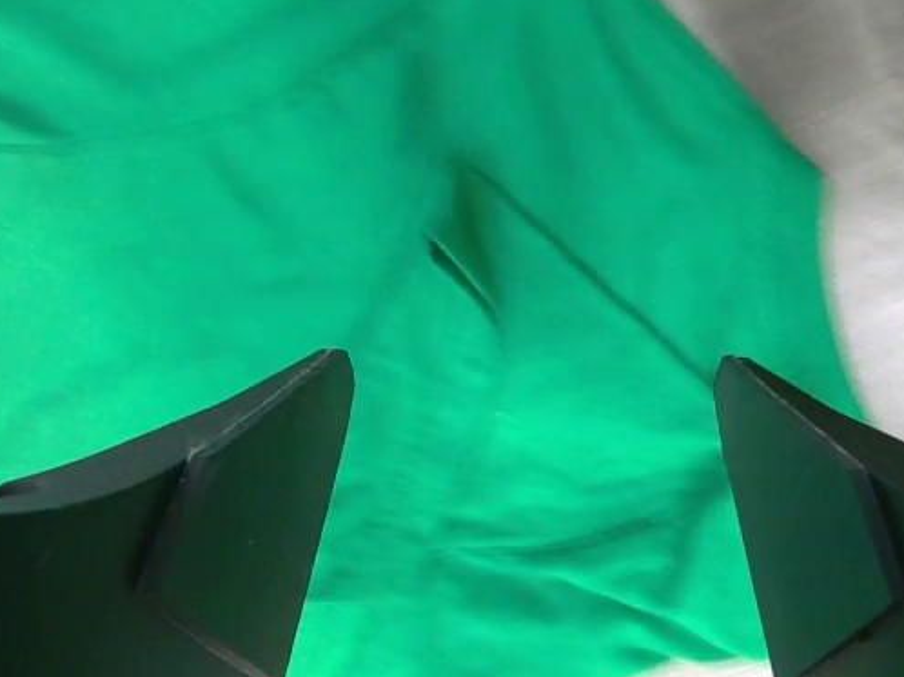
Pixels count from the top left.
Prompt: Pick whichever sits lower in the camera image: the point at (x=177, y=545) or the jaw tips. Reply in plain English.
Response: The point at (x=177, y=545) is lower in the camera image.

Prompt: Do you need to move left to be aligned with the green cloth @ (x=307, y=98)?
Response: yes

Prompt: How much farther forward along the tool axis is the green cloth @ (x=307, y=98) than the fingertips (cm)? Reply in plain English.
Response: Roughly 11.2cm.

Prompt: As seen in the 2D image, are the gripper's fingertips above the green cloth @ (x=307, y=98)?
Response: No.

